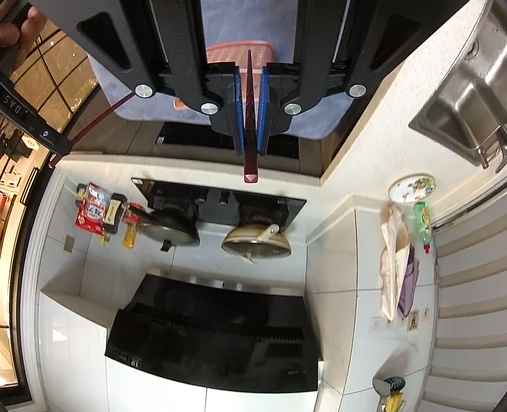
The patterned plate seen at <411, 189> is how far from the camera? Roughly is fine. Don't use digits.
six hundred forty-one millimetres
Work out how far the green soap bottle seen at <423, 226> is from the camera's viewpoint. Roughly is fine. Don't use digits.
six hundred eighty-six millimetres
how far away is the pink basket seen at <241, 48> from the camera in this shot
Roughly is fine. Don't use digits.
three hundred thirty-six millimetres
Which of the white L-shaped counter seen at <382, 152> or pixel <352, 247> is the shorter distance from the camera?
the white L-shaped counter seen at <382, 152>
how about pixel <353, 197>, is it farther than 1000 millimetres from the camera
no
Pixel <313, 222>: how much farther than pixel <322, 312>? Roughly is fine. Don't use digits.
two hundred nine millimetres
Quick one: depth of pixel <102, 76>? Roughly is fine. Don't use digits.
four hundred five millimetres
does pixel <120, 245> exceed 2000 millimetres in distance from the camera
no
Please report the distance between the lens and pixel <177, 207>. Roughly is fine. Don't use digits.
nine hundred ninety-one millimetres
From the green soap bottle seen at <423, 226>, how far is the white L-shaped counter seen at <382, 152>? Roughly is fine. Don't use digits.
four hundred fifty-six millimetres
